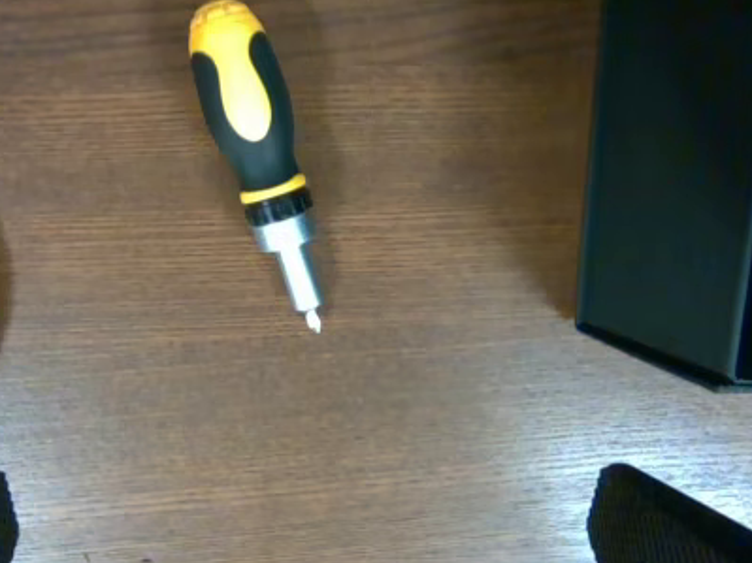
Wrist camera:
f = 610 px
The camera is separated from the screwdriver at x=236, y=68 by 19.7 cm.
Measured against the claw, the screwdriver at x=236, y=68 lies left.
In the gripper's camera frame, the direction toward the screwdriver at x=236, y=68 is up.
